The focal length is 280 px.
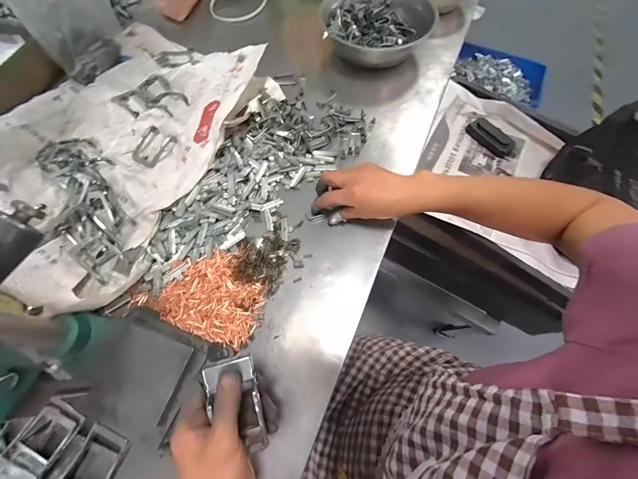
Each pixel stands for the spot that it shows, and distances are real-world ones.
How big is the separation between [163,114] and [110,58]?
0.204m

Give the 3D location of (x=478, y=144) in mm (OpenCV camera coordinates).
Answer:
(354, -211, 618)

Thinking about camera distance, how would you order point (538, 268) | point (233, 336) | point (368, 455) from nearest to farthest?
1. point (233, 336)
2. point (368, 455)
3. point (538, 268)

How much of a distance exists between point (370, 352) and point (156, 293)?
0.354 meters

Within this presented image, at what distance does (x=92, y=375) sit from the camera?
0.898 ft

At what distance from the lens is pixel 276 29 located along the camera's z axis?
27.17 inches

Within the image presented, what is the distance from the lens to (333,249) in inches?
14.44

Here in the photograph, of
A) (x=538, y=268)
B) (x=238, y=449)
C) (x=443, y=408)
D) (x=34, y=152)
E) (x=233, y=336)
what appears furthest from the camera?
(x=538, y=268)

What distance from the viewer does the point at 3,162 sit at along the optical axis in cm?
37.7

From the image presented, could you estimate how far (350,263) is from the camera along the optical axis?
1.176ft

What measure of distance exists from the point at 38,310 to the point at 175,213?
0.173 metres

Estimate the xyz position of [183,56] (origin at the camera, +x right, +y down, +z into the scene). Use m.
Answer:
(-0.250, -0.337, 0.514)

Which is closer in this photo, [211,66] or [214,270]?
[214,270]

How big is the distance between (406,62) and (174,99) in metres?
0.410

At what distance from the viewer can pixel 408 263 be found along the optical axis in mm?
698

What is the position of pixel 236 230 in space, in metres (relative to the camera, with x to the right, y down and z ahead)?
(-0.111, -0.012, 0.376)

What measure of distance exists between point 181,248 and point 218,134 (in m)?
0.171

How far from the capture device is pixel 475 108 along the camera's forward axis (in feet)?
2.085

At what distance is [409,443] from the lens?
0.269 m

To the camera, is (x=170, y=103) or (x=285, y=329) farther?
(x=170, y=103)

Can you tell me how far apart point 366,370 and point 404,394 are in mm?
102

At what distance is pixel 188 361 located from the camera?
0.898 ft
